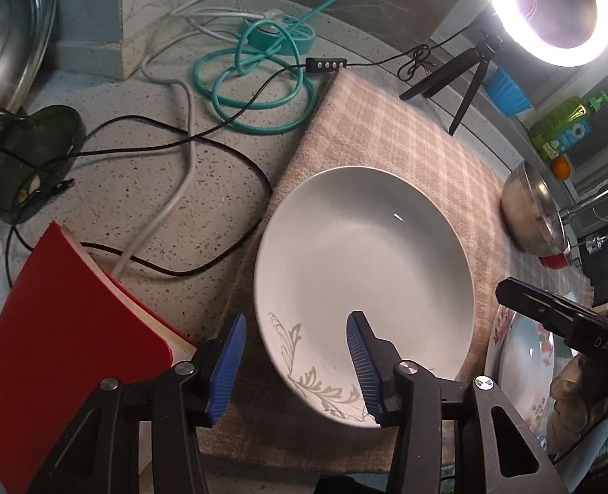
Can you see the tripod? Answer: yes
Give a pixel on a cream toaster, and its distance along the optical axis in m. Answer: There isn't a cream toaster in this view.
